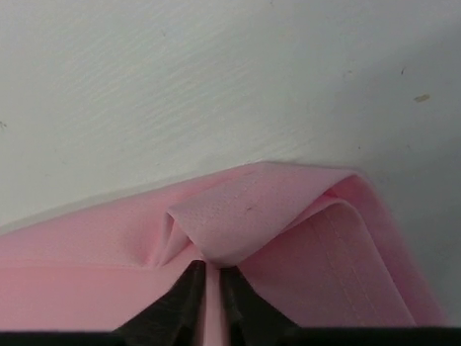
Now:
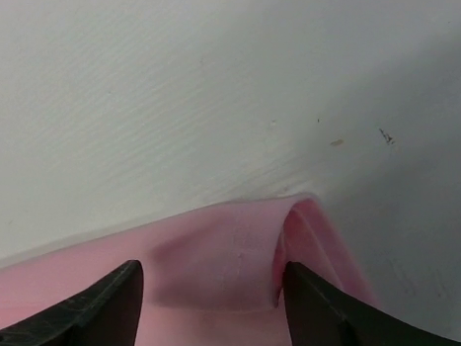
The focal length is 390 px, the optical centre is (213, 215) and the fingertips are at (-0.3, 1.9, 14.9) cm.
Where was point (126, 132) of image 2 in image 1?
[181, 80]
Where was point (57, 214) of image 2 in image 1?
[99, 167]
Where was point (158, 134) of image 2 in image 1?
[217, 83]
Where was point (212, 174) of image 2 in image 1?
[276, 128]
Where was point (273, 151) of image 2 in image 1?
[347, 105]
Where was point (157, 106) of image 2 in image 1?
[218, 51]
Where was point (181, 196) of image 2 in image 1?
[239, 151]
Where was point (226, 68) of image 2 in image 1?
[300, 10]
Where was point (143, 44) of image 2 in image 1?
out of view
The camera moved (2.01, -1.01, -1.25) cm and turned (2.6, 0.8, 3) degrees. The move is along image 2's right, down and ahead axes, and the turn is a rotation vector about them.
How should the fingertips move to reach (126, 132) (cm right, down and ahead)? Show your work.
Match in image 1: (181, 80)
Lens distortion: small
Without the rotation = (181, 80) rotated by (-2.6, -0.8, -3) degrees = (170, 101)
Shift in x = 170 - 126 = 44 px
Pixels from centre = 170 - 213 = -43 px
Depth = (focal length × move right - pixels from centre × move ahead) / shift = (390 × 2.01 - (-43) × (-1.25)) / 44 = (783.9 - 53.75) / 44 = 730.15 / 44 = 16.6 cm
Right of the camera = (x - centre x) × depth / focal length = (126 - 213) × 16.6 / 390 = -3.7 cm
Down from the camera = (y - centre y) × depth / focal length = (132 - 215) × 16.6 / 390 = -3.5 cm
From the fingertips = (right, down, depth) - fingertips = (-3.7, -3.5, 16.6) - (-0.3, 1.9, 14.9) = (-3.4, -5.4, 1.7) cm
Is that point where the fingertips would close? no
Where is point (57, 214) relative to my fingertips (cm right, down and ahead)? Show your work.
Match in image 1: (99, 167)
Lens distortion: small
Without the rotation = (99, 167) rotated by (-2.6, -0.8, -3) degrees = (92, 191)
Shift in x = 92 - 57 = 35 px
Pixels from centre = 92 - 213 = -121 px
Depth = (focal length × move right - pixels from centre × move ahead) / shift = (390 × 2.01 - (-121) × (-1.25)) / 35 = (783.9 - 151.25) / 35 = 632.65 / 35 = 18.1 cm
Right of the camera = (x - centre x) × depth / focal length = (57 - 213) × 18.1 / 390 = -7.2 cm
Down from the camera = (y - centre y) × depth / focal length = (214 - 215) × 18.1 / 390 = 0.0 cm
From the fingertips = (right, down, depth) - fingertips = (-7.2, 0.0, 18.1) - (-0.3, 1.9, 14.9) = (-6.9, -1.9, 3.2) cm
Is that point where the fingertips would close? no
